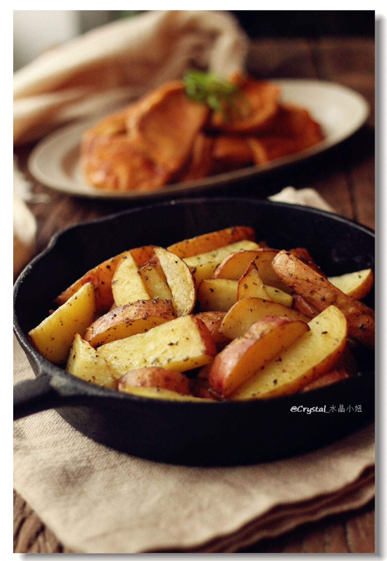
For the browned fried food at (166, 125), the width is 7.8 cm.
In this photo, of the browned fried food at (166, 125) and the red-skinned potato wedge at (163, 348), the one closer to the camera is the red-skinned potato wedge.
Judging from the image, the golden potato wedge at (300, 359) is about 8.1 cm long.
The width across the cast iron skillet works out to 21.1 cm.
The cast iron skillet lies at roughly 46.4 cm from the camera.
